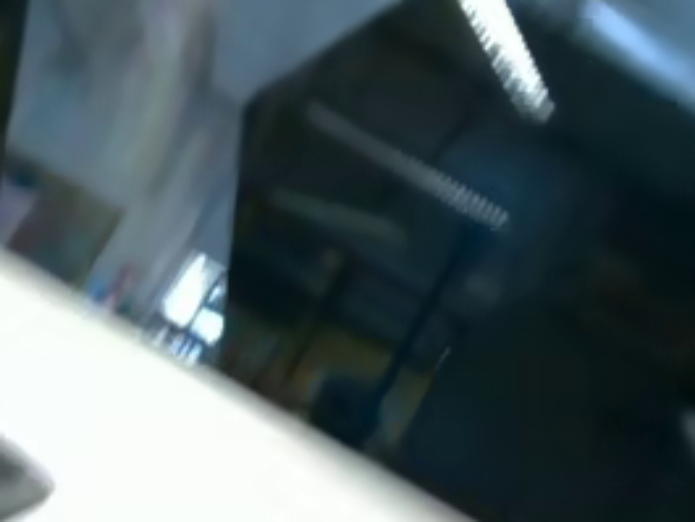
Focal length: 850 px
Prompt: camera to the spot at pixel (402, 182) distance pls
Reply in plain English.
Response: The camera sees the spot at pixel (402, 182) at a depth of 2.43 m.

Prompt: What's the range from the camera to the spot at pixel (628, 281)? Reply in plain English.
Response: The distance between the lens and the spot at pixel (628, 281) is 2.50 m.

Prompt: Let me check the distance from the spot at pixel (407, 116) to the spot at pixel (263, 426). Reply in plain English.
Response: Straight-line distance, the spot at pixel (407, 116) to the spot at pixel (263, 426): 1.91 m.

